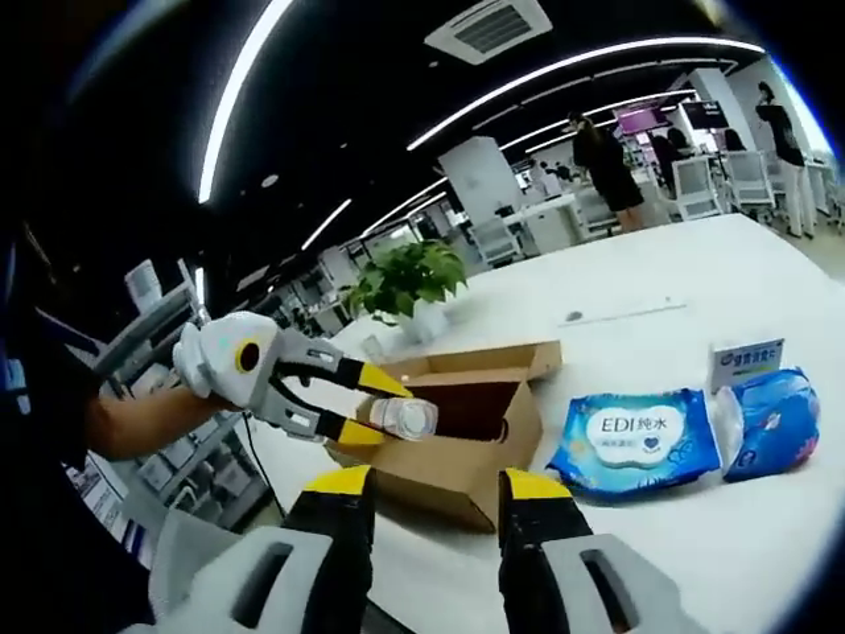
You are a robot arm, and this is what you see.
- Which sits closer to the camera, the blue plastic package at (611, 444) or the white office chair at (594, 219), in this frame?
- The blue plastic package.
